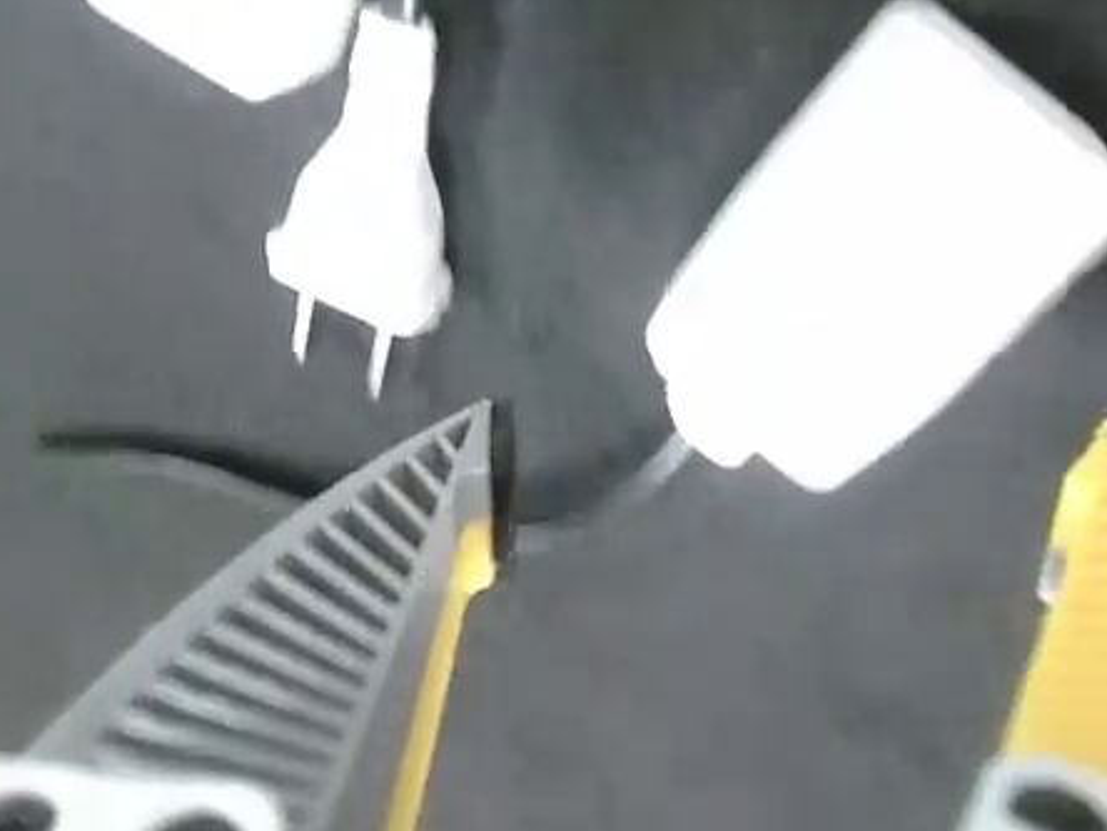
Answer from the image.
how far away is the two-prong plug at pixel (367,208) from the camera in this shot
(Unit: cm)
About 15.3 cm from the camera.
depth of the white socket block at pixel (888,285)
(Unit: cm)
12.4 cm, roughly.
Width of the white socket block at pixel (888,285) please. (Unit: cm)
I'd estimate 3.4 cm.
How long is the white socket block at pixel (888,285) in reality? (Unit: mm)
Approximately 60 mm.
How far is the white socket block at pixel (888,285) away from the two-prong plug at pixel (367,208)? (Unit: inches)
Around 2.7 in.
